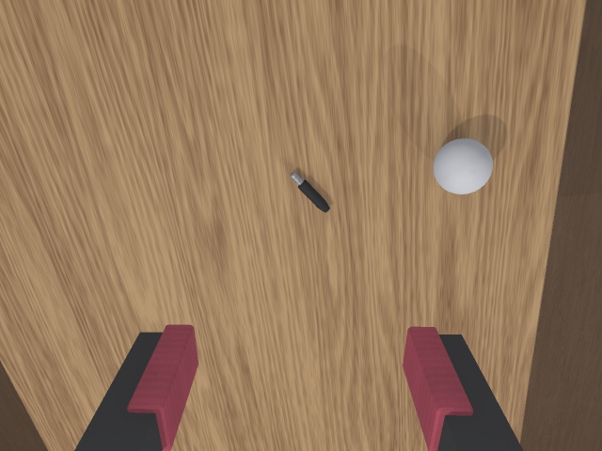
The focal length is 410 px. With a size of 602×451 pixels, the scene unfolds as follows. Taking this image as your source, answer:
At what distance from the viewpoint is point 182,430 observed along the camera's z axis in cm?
44.3

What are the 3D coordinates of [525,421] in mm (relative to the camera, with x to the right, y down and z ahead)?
(907, 793, 1662)

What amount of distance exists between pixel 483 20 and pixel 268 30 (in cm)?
14.4

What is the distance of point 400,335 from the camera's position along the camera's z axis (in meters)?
0.384

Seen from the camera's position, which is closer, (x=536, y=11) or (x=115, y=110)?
(x=536, y=11)

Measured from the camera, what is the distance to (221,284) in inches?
14.37

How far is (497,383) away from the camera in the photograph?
405mm

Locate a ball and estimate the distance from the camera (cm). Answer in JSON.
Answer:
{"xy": [463, 166], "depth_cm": 27.7}

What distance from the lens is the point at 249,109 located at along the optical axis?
0.302 metres

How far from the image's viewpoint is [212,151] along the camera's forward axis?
31.6cm

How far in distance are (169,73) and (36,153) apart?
12.7 cm

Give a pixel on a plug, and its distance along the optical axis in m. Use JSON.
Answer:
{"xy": [310, 193], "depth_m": 0.319}

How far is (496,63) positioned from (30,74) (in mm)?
330

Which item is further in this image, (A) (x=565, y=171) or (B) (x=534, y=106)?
(A) (x=565, y=171)

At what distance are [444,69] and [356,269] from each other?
0.170 meters

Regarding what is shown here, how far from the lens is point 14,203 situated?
1.107 ft

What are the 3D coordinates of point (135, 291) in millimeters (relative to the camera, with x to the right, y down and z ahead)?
(-149, 60, 370)

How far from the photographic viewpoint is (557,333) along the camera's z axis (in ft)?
4.851

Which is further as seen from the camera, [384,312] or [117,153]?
[384,312]
